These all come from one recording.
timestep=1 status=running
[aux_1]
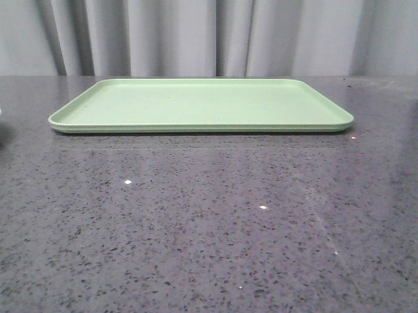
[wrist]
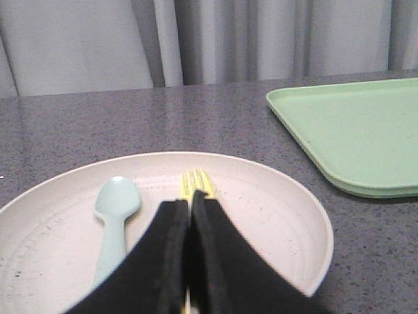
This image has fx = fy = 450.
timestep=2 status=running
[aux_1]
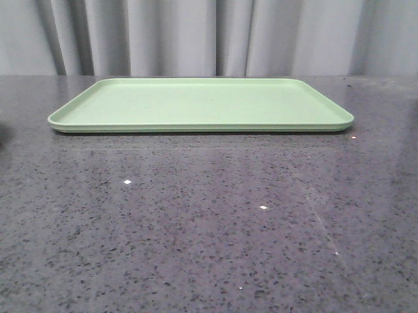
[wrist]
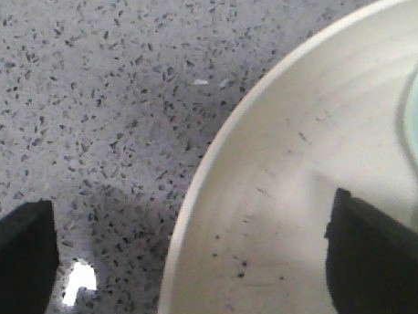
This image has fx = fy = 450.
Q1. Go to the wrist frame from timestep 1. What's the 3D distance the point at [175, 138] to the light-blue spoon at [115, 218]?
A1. approximately 17.3 centimetres

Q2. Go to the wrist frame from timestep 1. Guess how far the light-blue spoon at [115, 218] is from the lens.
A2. approximately 29.7 centimetres

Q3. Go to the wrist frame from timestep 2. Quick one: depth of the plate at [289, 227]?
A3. approximately 14.6 centimetres

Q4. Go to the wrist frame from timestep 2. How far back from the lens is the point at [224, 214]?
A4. approximately 14.8 centimetres

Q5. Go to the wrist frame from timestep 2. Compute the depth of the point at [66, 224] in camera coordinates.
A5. approximately 15.0 centimetres

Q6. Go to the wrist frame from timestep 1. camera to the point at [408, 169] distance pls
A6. approximately 36.6 centimetres

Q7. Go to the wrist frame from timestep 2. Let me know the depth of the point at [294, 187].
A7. approximately 14.8 centimetres

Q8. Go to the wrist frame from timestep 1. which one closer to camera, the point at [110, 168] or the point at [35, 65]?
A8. the point at [110, 168]

